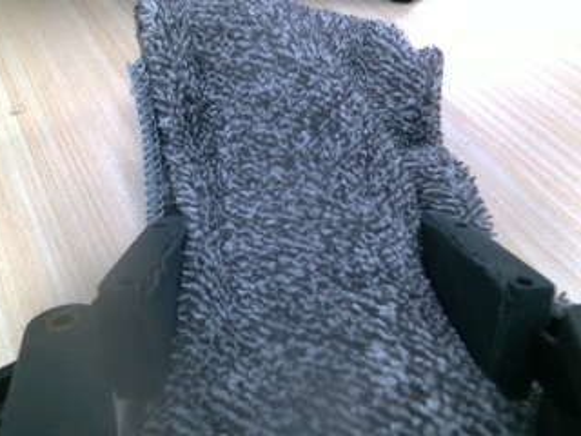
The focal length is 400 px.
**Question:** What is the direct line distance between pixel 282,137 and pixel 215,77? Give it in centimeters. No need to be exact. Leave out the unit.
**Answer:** 3

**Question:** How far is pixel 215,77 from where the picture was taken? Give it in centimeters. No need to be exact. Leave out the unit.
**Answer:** 11

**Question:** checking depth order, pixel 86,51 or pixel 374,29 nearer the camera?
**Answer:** pixel 374,29

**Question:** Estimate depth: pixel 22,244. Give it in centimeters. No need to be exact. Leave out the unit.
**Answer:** 11

